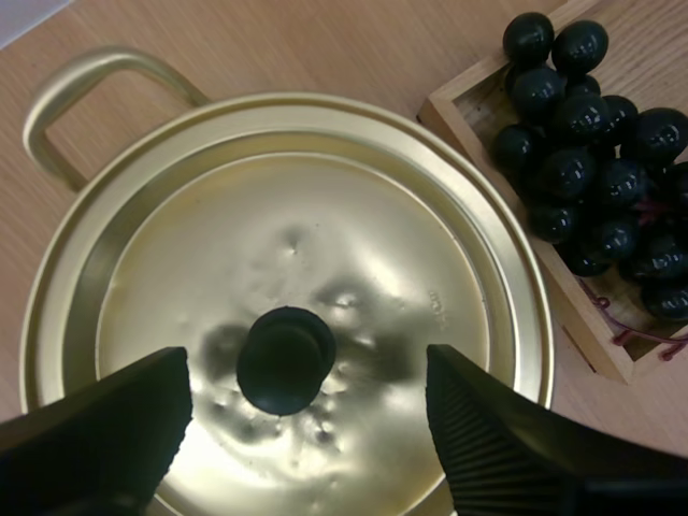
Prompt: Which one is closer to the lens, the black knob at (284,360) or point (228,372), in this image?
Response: The nearer one is the black knob at (284,360).

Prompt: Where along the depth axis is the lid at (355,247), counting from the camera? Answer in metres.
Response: Maybe 0.139 m.

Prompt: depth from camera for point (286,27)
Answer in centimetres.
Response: Looks like 21.4 cm.

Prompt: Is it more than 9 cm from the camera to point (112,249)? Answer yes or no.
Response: yes

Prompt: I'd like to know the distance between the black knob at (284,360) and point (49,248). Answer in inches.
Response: About 3.5 in, straight-line.

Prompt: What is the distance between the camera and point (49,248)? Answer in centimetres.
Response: The camera is 13.3 cm from point (49,248).

